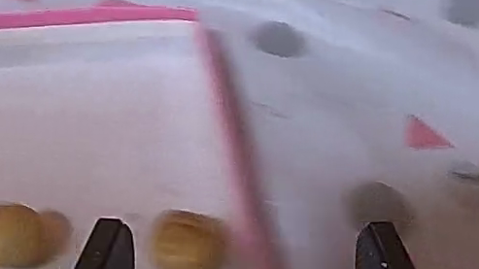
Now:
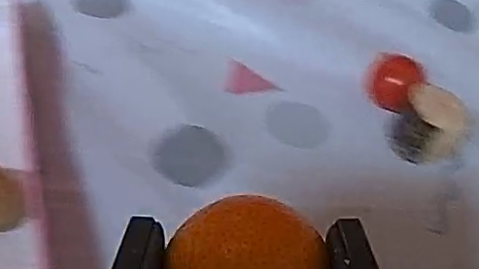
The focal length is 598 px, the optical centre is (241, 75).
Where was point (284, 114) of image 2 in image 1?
[460, 174]
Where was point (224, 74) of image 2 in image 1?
[403, 127]
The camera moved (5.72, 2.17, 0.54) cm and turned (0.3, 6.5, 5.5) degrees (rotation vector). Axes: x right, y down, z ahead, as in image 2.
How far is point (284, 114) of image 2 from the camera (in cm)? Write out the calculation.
Same point in image 1: (460, 174)
Lens distortion: too large to triangulate
Depth by eye ≈ 27.7 cm
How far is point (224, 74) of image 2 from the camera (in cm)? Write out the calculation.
Same point in image 1: (403, 127)
Lens distortion: too large to triangulate
Depth by eye ≈ 29.4 cm
